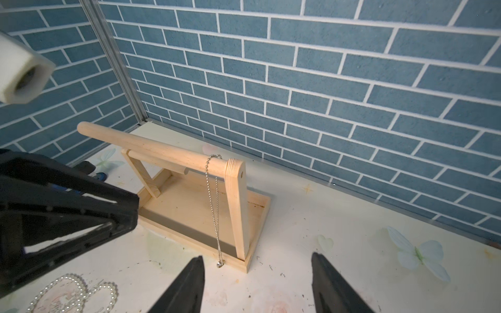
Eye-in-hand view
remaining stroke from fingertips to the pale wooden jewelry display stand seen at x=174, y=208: 10.9 inches
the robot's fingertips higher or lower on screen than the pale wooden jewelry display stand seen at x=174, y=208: lower
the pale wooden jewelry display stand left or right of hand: left
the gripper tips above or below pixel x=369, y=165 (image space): below
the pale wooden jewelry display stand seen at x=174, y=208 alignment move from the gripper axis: 7.7 inches left, 7.9 inches down
